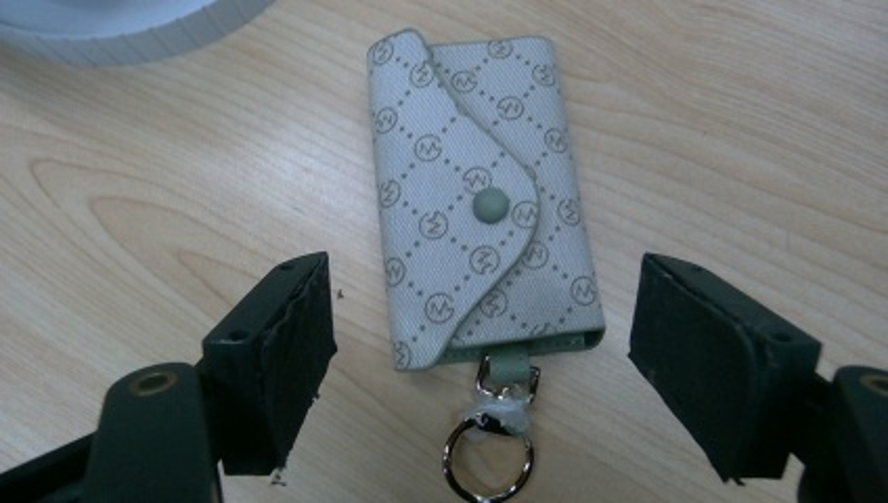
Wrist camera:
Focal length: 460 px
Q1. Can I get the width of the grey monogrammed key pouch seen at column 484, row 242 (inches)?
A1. 2.4 inches wide.

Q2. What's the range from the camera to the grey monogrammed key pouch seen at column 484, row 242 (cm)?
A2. Looks like 13.0 centimetres.

